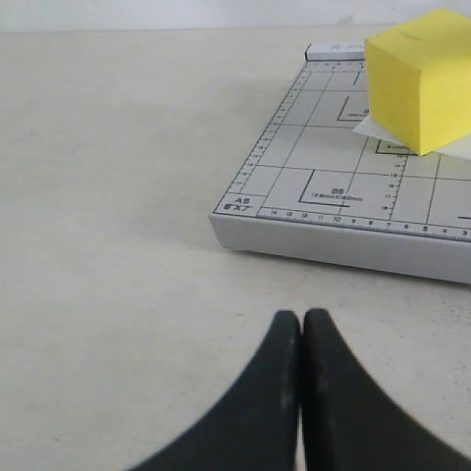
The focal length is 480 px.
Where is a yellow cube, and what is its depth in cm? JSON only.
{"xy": [435, 66], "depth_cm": 27.2}
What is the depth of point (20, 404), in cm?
27.5
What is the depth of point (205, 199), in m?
0.382
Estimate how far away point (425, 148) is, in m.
0.307
